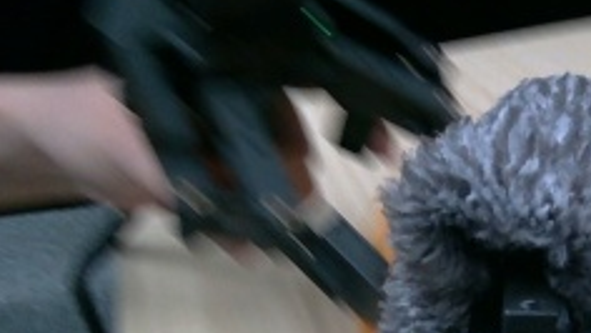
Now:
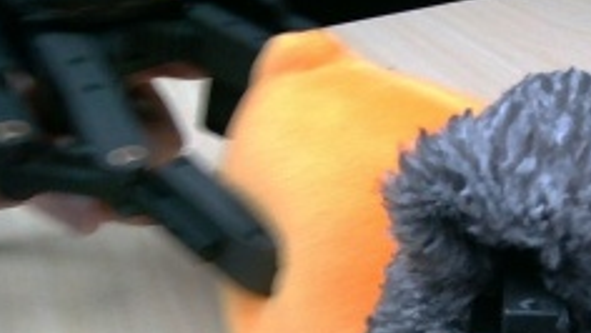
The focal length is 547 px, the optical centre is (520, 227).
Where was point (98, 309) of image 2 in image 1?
[232, 306]
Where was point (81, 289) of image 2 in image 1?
[217, 286]
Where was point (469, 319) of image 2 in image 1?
on the gripper
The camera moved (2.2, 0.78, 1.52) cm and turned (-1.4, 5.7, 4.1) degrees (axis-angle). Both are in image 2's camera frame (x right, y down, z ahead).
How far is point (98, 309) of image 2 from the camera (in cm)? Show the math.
Match in image 1: (232, 306)
Lens distortion: small
Without the rotation = (232, 306) rotated by (1.4, -5.7, -4.1) degrees = (166, 320)
Shift in x = 166 - 98 = 68 px
Pixels from centre = 166 - 520 = -354 px
Depth = (focal length * move right - pixels from centre * move ahead) / shift = (547 * 2.2 - (-354) * 1.52) / 68 = (1203.4 - (-538.08)) / 68 = 1741.48 / 68 = 25.6 cm
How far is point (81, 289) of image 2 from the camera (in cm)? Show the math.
Match in image 1: (217, 286)
Lens distortion: small
Without the rotation = (217, 286) rotated by (1.4, -5.7, -4.1) degrees = (148, 301)
Shift in x = 148 - 81 = 67 px
Pixels from centre = 148 - 520 = -372 px
Depth = (focal length * move right - pixels from centre * move ahead) / shift = (547 * 2.2 - (-372) * 1.52) / 67 = (1203.4 - (-565.44)) / 67 = 1768.84 / 67 = 26.4 cm
